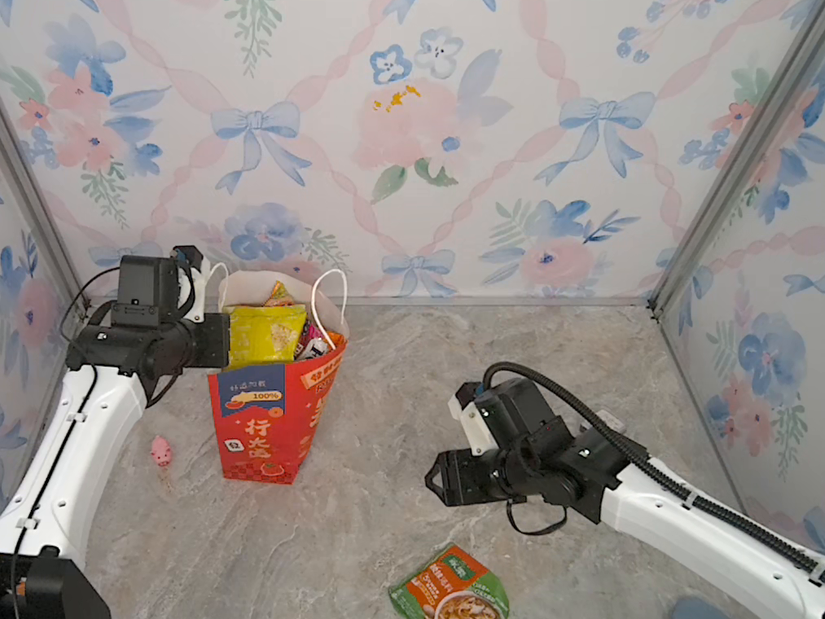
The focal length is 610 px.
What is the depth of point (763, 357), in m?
0.980
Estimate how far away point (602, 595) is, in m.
0.866
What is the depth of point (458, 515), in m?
0.945
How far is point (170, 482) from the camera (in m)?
0.978
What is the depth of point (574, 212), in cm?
111.5
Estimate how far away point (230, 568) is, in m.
0.889
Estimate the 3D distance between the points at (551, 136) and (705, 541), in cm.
72.9
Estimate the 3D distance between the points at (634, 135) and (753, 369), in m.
0.432
